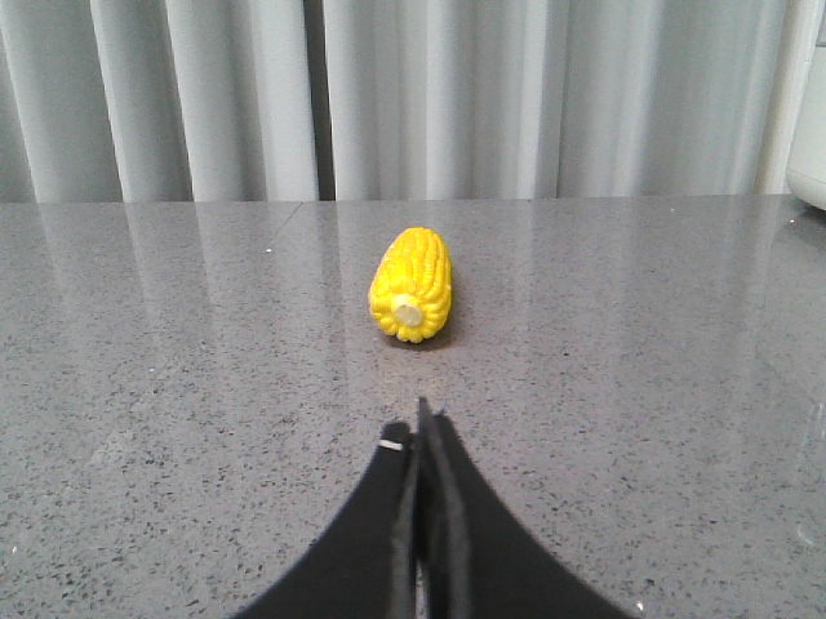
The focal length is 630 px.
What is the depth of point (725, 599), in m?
0.212
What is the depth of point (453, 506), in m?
0.083
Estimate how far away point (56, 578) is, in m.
0.226
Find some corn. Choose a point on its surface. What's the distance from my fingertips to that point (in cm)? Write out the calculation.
Where the fingertips would meet: pixel (425, 468), depth ≈ 11.7 cm
Corn: pixel (411, 283), depth ≈ 38.0 cm
Ahead = object depth - fingertip depth = 38.0 - 11.7 = 26.3 cm
Right of the fingertips ≈ -0.2 cm
Down from the fingertips ≈ -3.9 cm
Straight-line distance = sqrt(ahead^2 + right^2 + down^2) = sqrt(26.3^2 + (-0.2)^2 + (-3.9)^2) = 26.6 cm
